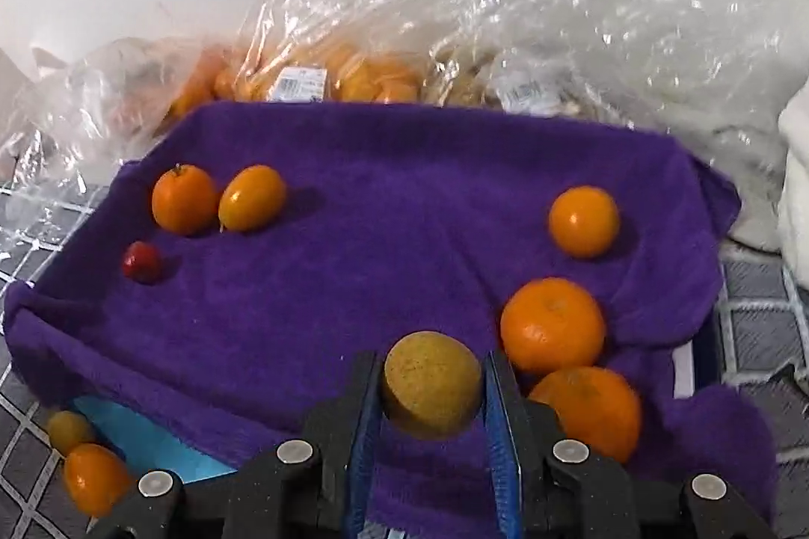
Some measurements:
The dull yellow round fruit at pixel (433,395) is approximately 2.5 centimeters in width.
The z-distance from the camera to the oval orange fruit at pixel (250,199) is 23.6 centimeters.
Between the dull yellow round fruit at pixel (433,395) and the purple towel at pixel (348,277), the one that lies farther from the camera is the purple towel.
